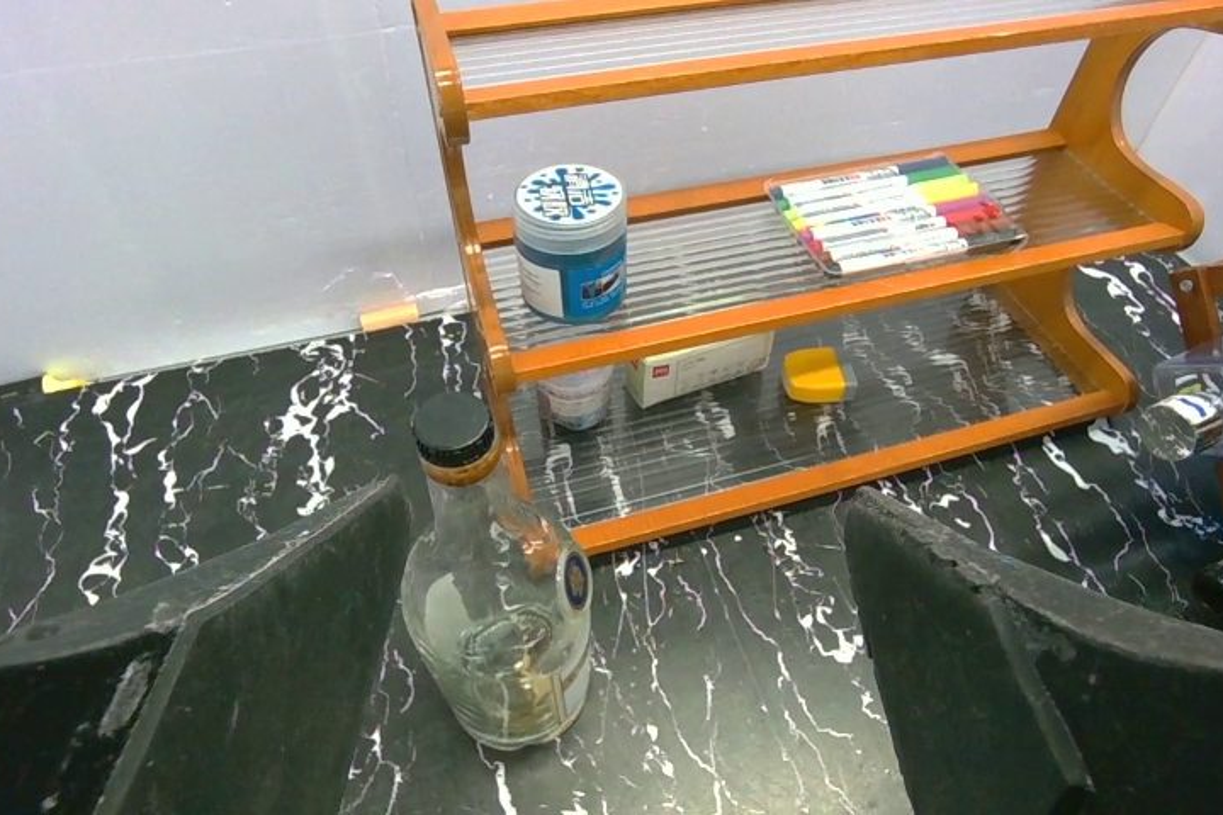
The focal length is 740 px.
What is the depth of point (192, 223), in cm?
56.3
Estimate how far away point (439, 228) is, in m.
0.632
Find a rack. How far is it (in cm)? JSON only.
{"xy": [529, 58], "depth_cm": 36.9}
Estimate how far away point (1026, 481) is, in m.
0.556
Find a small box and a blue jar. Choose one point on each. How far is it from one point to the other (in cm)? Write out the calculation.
Small box: pixel (670, 374), depth: about 54.8 cm
Blue jar: pixel (569, 213), depth: about 39.3 cm
Offset in the image plane: about 9.9 cm
Depth offset = 54.8 - 39.3 = 15.5 cm
Total distance = sqrt(offset in the image plane^2 + depth offset^2) = sqrt(9.9^2 + 15.5^2) = 18.4 cm
